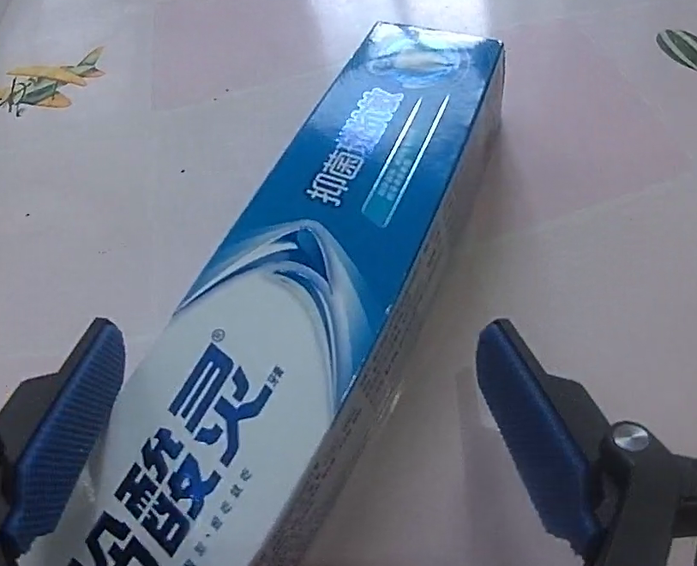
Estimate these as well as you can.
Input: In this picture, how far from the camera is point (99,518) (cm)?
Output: 8.6 centimeters.
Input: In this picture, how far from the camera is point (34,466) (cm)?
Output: 7.0 centimeters.
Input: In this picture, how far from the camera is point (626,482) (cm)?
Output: 6.8 centimeters.
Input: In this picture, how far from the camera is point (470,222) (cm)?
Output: 15.6 centimeters.
